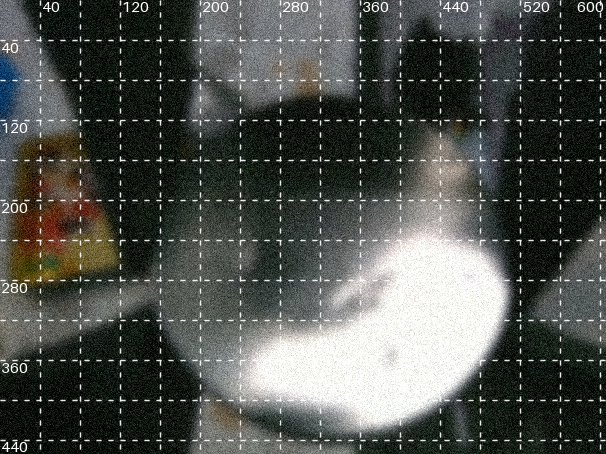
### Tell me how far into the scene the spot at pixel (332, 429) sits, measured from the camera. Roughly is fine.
About 0.08 m.

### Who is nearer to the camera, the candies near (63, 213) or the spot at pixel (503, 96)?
The candies near (63, 213).

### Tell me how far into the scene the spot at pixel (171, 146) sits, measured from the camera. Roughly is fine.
About 0.10 m.

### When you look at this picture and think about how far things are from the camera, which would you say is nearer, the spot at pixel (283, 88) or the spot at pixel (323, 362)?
The spot at pixel (323, 362).

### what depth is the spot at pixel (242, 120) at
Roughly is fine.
About 0.10 m.

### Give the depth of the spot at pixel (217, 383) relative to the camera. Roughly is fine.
About 0.08 m.

